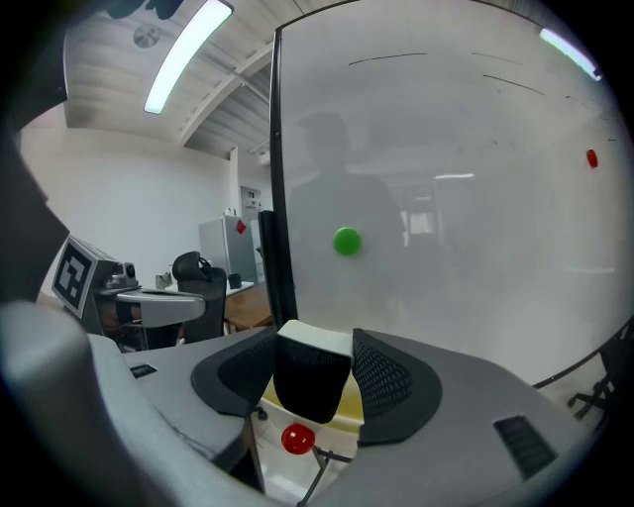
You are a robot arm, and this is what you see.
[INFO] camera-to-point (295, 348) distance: 85 millimeters
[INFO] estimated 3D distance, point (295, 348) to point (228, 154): 3704 millimeters
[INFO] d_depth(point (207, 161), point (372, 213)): 1964 millimeters
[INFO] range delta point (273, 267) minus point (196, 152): -1717 millimeters
